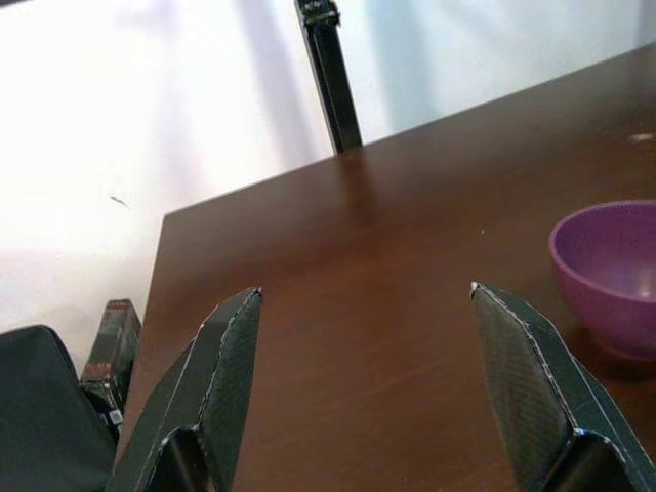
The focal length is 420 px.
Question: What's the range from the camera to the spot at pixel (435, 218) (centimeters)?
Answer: ~44.3 centimeters

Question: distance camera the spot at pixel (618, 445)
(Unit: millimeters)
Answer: ~63 millimeters

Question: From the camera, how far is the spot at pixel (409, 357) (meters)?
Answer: ~0.290 meters

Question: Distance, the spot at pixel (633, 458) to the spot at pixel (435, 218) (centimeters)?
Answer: ~39.2 centimeters

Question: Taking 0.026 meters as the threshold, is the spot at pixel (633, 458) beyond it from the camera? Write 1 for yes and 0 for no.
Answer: 1

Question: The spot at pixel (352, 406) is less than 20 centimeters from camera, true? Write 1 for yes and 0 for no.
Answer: 0

